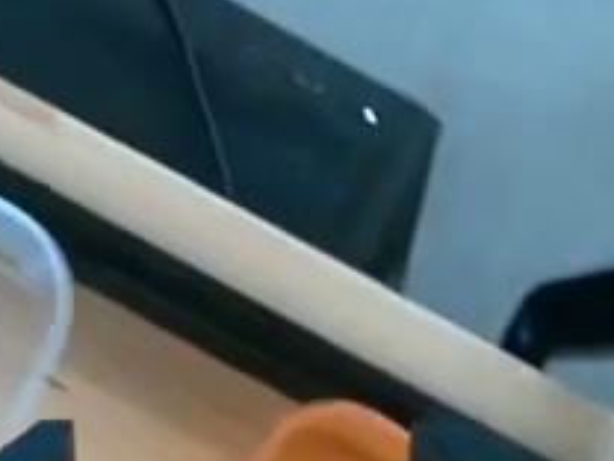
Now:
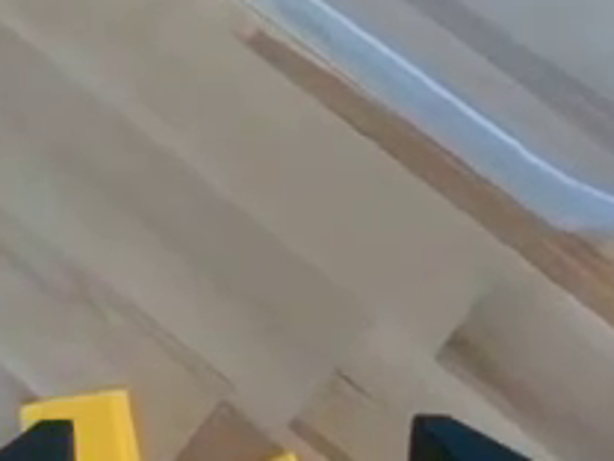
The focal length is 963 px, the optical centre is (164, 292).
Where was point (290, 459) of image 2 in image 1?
out of view
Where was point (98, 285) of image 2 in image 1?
out of view
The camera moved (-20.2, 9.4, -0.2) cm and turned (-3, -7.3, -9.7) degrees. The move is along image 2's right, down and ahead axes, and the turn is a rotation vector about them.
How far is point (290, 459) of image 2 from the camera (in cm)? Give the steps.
Match in image 1: out of view, so can't triangulate
Depth by eye ≈ 29.6 cm
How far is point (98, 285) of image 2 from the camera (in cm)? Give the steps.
Match in image 1: out of view, so can't triangulate
Depth by eye ≈ 32.2 cm
